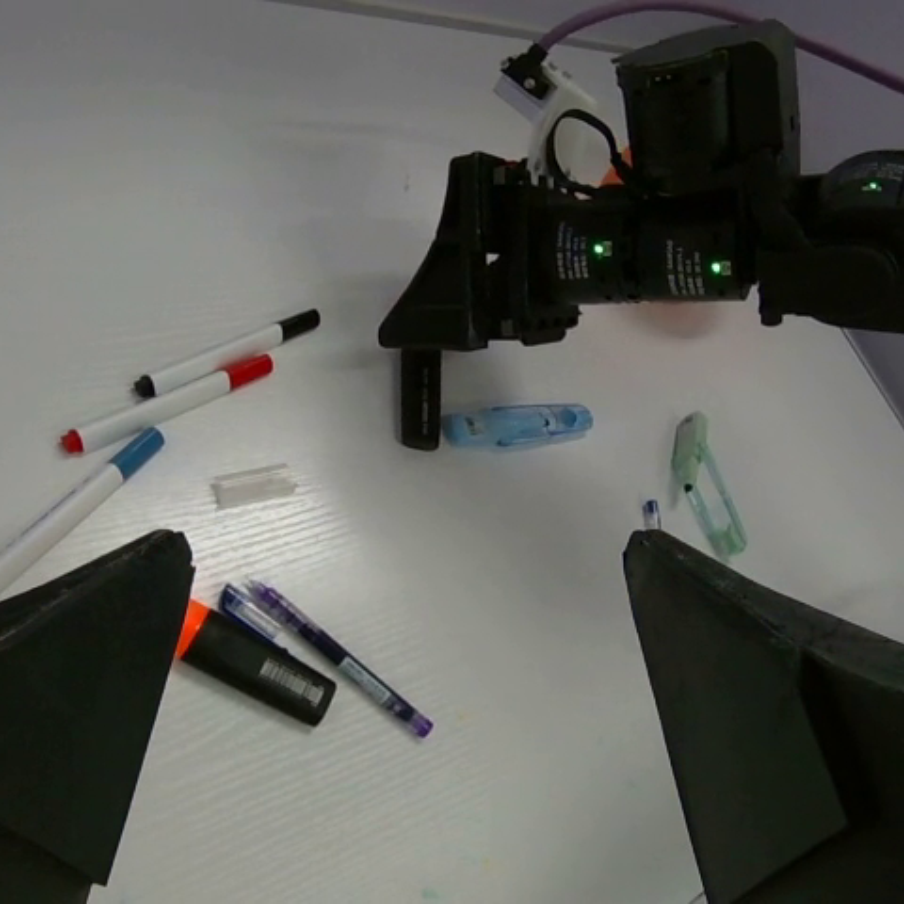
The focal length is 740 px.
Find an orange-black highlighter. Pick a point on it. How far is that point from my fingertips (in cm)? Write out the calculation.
Where the fingertips would meet: pixel (405, 543), depth ≈ 14.9 cm
Orange-black highlighter: pixel (223, 648), depth ≈ 34.1 cm
Ahead = object depth − fingertip depth = 34.1 − 14.9 = 19.2 cm
Right of the fingertips ≈ -9.3 cm
Down from the fingertips ≈ 7.0 cm
Distance = √(ahead² + right² + down²) = √(19.2² + (-9.3)² + 7.0²) = 22.5 cm
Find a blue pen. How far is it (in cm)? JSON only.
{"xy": [0, 573], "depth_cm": 32.0}
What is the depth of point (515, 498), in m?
0.47
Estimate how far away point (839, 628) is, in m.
0.09
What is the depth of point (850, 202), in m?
0.30
